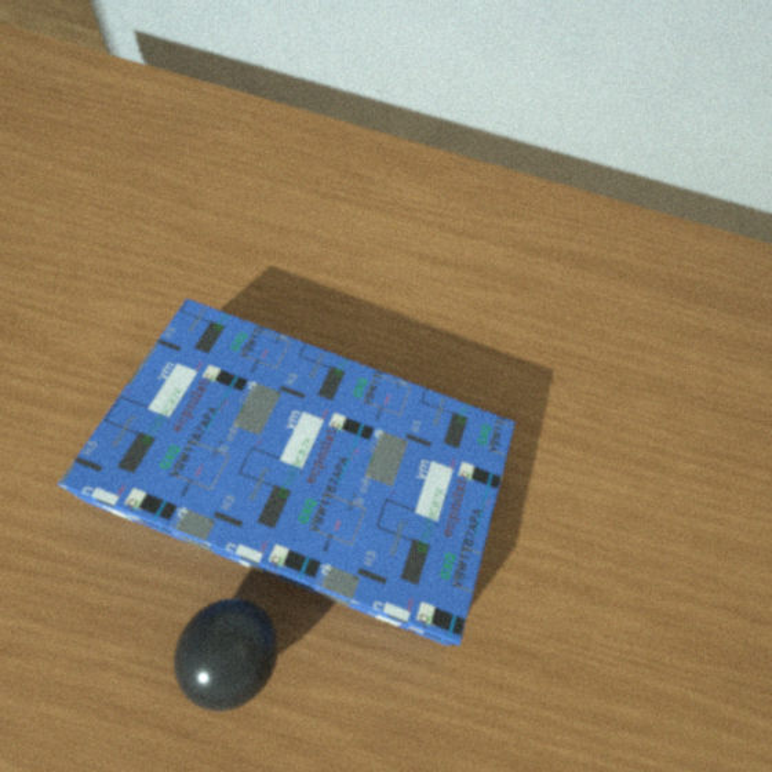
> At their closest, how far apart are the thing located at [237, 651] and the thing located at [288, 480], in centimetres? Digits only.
1.5
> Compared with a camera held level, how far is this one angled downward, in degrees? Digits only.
62
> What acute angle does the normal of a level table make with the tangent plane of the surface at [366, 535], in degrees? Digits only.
90
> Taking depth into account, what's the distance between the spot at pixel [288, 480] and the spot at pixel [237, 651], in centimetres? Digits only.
7.5
